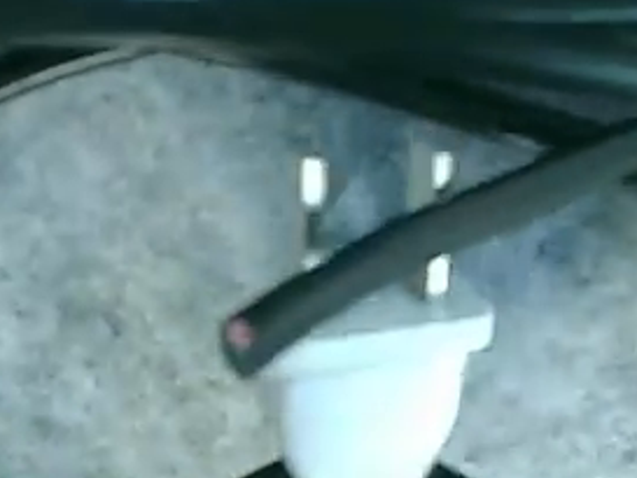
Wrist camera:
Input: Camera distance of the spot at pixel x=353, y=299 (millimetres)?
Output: approximately 101 millimetres
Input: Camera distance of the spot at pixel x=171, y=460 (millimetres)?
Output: approximately 149 millimetres
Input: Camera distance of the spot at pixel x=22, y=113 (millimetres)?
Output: approximately 132 millimetres
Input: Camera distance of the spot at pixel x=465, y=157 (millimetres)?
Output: approximately 129 millimetres
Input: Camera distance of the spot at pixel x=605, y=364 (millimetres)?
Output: approximately 137 millimetres
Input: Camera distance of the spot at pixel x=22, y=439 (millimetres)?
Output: approximately 150 millimetres
